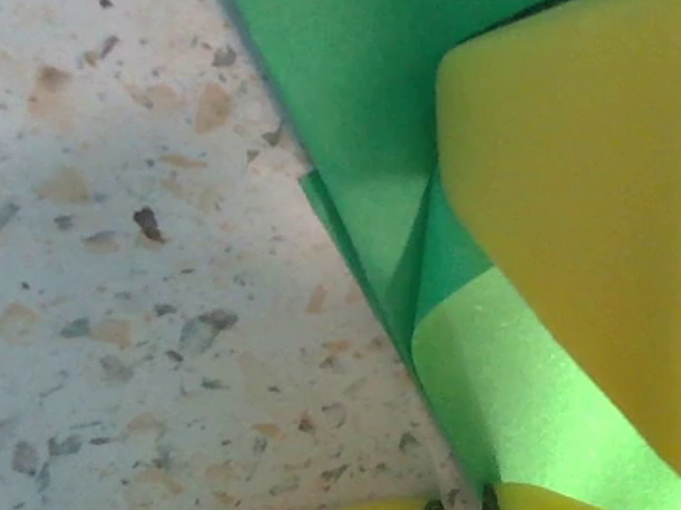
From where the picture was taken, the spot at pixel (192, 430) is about 7.9 centimeters away.
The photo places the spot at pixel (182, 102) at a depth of 6.9 centimeters.
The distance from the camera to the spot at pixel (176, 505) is 8.2 centimeters.
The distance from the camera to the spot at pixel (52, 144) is 6.8 centimeters.
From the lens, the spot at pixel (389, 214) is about 7.7 centimeters away.
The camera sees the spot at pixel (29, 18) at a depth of 6.5 centimeters.
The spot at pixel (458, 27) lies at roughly 7.2 centimeters from the camera.
